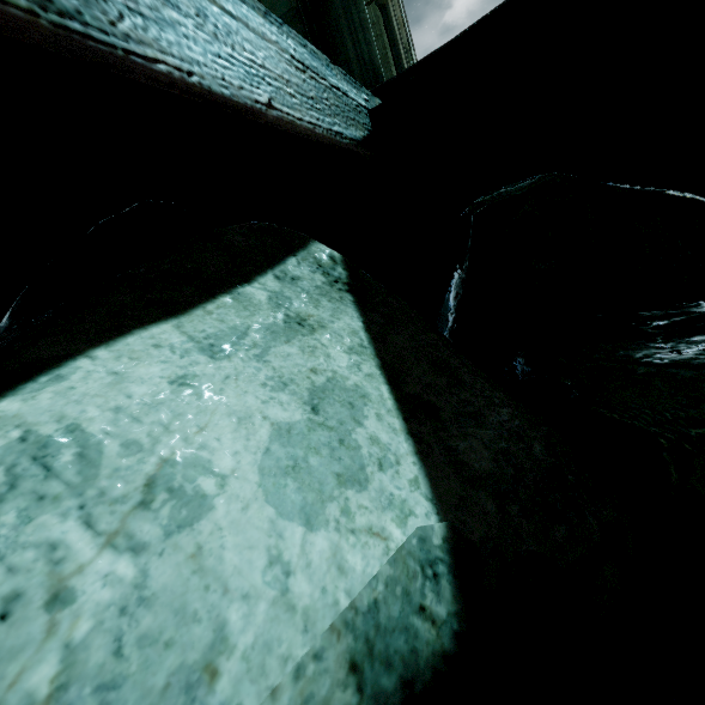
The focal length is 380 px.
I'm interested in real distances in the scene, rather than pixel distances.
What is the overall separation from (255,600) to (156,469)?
1.13 ft

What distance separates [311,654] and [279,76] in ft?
7.51

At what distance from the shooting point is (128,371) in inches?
41.7

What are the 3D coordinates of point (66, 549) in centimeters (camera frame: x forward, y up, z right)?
(66, -34, -50)

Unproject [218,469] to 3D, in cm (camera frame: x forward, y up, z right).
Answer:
(89, -28, -31)

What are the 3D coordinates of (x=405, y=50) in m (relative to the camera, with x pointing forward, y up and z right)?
(7.83, 6.18, 1.08)

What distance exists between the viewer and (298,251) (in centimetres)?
212

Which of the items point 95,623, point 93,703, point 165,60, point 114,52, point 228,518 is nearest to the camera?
point 93,703

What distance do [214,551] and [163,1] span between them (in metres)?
1.69

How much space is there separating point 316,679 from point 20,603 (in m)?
0.49

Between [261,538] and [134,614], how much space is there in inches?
9.7

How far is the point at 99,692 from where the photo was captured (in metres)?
0.55

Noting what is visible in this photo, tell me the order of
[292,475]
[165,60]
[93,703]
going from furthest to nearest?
[165,60] > [292,475] > [93,703]

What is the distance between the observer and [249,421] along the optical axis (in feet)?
3.47

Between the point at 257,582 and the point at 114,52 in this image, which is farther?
the point at 114,52

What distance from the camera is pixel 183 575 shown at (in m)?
0.69

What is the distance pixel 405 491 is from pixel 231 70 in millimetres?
1733

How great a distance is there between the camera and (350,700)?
698 millimetres

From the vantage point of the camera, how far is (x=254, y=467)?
3.08ft

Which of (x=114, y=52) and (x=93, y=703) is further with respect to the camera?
(x=114, y=52)

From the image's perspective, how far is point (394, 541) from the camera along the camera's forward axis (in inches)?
37.4

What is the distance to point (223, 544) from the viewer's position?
0.76 metres
